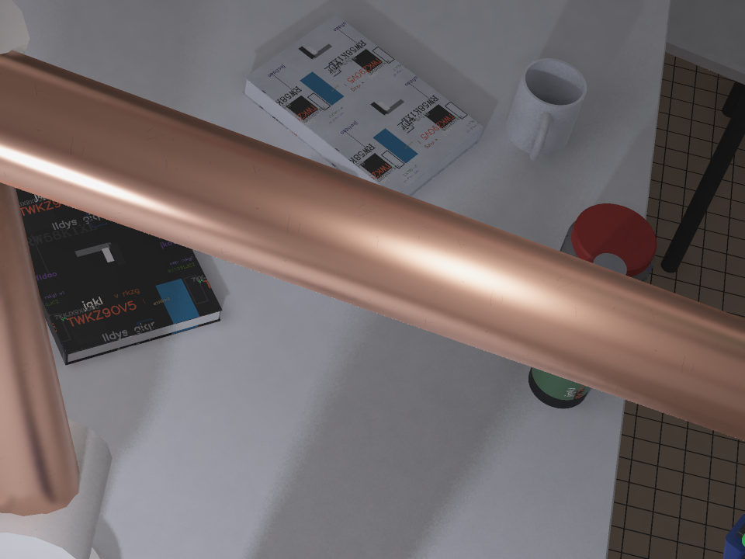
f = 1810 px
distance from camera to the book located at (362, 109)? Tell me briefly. That's 1.84 m.
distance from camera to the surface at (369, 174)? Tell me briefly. That's 1.79 m.
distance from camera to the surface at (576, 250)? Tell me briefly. That's 1.69 m.
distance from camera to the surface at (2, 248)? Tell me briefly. That's 1.08 m.
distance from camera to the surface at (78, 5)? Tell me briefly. That's 1.89 m.
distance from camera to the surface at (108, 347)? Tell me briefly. That's 1.64 m.
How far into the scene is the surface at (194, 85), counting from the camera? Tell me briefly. About 1.85 m from the camera.
